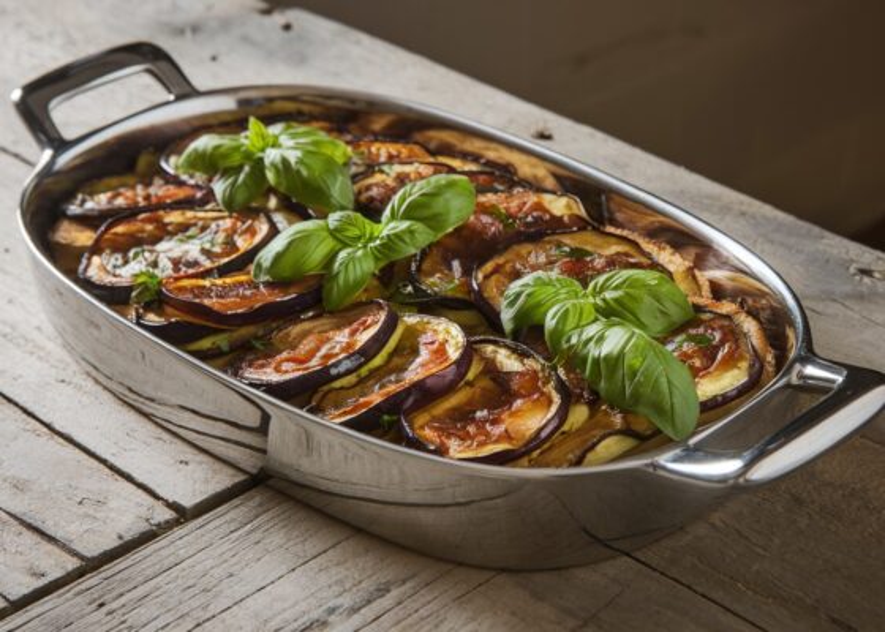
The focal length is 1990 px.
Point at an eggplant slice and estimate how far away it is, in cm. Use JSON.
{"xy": [571, 264], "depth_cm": 76.0}
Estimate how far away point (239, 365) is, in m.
0.712
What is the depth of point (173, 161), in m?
0.852
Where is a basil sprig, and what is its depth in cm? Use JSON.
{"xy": [367, 237], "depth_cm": 73.9}
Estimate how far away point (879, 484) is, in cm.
71.0
